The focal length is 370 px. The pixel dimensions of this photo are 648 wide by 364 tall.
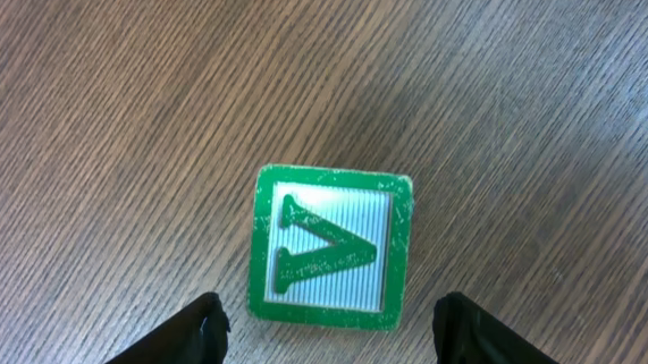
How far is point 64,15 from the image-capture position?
0.137m

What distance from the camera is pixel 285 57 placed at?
13.3cm

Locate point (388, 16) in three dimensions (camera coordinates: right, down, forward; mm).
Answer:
(23, -60, 131)

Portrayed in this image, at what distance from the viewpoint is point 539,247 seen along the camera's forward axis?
0.127 meters

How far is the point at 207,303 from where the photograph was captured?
0.086 m

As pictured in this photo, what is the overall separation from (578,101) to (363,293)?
0.372 ft

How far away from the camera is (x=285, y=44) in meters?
0.133

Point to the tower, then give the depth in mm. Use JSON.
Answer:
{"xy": [329, 248], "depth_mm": 70}

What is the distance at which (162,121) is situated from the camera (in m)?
0.134

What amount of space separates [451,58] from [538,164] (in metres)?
0.049

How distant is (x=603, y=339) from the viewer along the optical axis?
0.125 m

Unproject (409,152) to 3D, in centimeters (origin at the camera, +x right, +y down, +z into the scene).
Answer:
(3.0, -1.0, 13.0)

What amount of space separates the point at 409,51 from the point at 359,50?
0.059ft

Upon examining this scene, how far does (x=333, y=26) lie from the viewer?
132 millimetres

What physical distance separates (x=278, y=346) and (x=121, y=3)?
13.6cm
